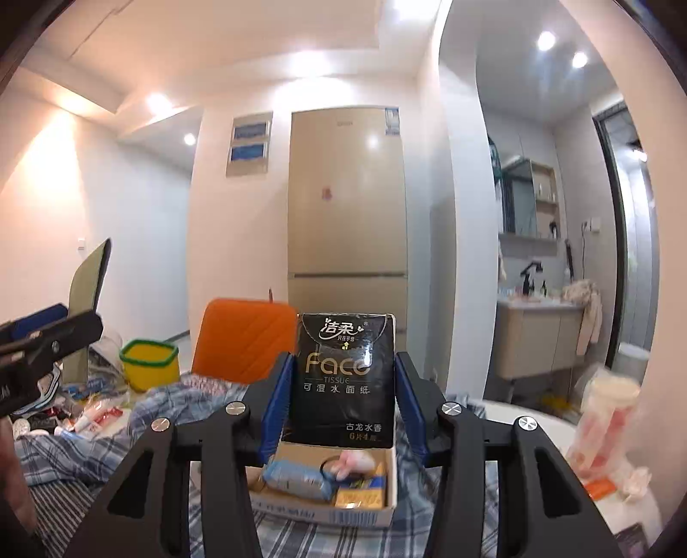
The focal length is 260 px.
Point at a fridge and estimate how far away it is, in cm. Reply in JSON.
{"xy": [347, 185], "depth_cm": 108.4}
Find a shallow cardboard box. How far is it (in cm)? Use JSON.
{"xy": [275, 502], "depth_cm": 20.1}
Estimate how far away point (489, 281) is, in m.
1.16
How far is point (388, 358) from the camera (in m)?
0.11
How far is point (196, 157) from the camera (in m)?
1.60
